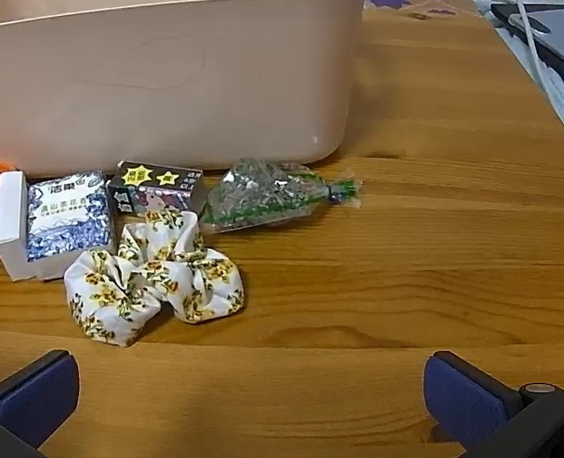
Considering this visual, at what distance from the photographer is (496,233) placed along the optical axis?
30.0 cm

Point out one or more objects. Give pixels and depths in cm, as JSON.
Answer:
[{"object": "small black starred box", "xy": [158, 187], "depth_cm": 29.2}, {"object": "green packet", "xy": [274, 197], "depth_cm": 28.2}, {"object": "beige plastic bin", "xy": [147, 64], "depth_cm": 26.5}, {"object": "floral scrunchie", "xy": [154, 284], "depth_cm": 24.2}]

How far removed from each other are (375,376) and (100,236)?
0.154 m

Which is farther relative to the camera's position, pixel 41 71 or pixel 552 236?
pixel 552 236

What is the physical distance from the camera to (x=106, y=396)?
0.224 meters

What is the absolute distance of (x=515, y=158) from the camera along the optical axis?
353 millimetres

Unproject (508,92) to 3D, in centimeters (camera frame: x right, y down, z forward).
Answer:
(19.5, -11.7, 42.4)

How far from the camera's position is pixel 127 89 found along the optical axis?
0.276 meters

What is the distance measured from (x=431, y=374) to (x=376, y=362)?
11.4 centimetres

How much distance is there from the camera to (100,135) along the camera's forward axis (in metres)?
0.299

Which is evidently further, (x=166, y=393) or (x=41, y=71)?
(x=41, y=71)

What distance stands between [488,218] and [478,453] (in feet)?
0.851

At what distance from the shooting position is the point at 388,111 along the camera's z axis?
0.394m

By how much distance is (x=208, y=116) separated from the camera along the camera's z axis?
296mm

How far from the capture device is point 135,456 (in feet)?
0.669

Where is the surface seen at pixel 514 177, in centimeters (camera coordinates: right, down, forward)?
(15.6, -3.4, 33.8)

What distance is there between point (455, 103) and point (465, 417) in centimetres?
34.2

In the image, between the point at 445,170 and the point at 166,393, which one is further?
the point at 445,170
